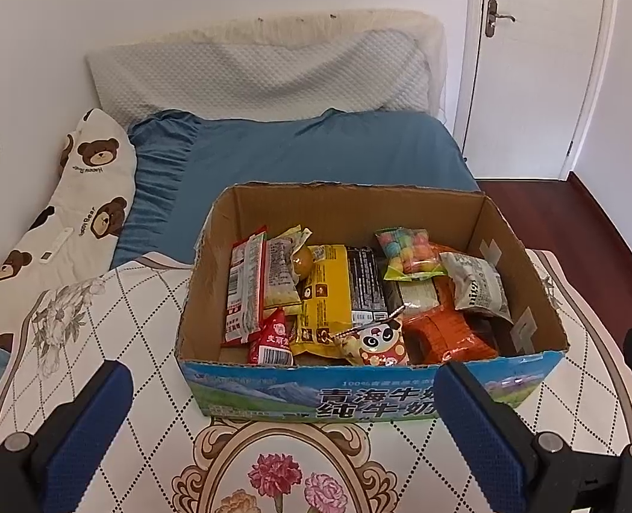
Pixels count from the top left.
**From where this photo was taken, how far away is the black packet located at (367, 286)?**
0.414m.

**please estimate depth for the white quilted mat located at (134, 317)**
0.408m.

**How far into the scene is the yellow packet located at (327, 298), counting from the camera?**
0.395m.

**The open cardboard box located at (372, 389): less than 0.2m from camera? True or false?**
False.

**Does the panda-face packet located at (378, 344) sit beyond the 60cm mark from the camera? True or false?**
False.

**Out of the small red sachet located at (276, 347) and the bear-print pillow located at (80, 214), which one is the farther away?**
The bear-print pillow.

